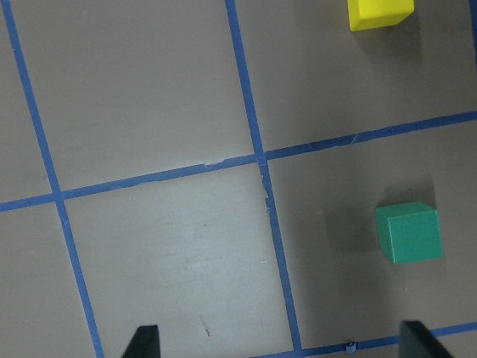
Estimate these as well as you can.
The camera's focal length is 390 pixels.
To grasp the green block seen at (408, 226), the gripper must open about 6.0cm.
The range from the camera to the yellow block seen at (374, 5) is 35.7cm.
